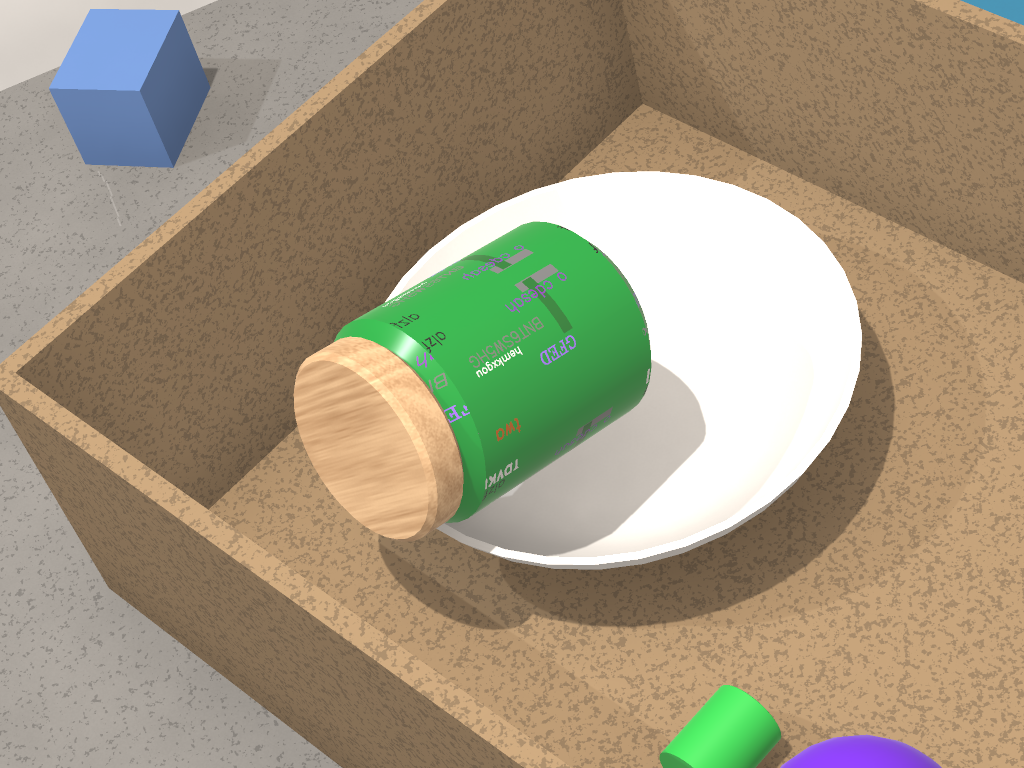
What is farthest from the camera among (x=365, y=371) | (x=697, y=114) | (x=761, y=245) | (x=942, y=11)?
(x=697, y=114)

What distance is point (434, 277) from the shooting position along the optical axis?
2.318ft

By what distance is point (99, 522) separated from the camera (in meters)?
0.722

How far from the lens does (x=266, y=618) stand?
65.0 cm

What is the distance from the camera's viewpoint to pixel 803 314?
0.767 meters

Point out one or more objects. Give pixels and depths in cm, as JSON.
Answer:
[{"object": "block", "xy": [130, 87], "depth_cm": 89.3}, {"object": "jar", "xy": [473, 380], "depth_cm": 67.1}]

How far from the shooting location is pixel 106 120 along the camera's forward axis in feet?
2.987

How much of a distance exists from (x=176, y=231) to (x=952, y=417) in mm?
274

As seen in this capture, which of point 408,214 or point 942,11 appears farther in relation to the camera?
point 408,214

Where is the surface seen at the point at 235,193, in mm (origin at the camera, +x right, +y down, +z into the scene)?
(-93, -64, 733)

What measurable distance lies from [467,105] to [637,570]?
0.188m

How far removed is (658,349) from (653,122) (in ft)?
0.409

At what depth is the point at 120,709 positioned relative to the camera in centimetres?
75.1

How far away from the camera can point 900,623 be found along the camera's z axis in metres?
0.708

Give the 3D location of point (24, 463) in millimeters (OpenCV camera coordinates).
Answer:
(-187, 30, 833)

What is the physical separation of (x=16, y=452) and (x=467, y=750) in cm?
31.1

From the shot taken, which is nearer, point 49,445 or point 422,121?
point 49,445

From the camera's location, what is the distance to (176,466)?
0.772m
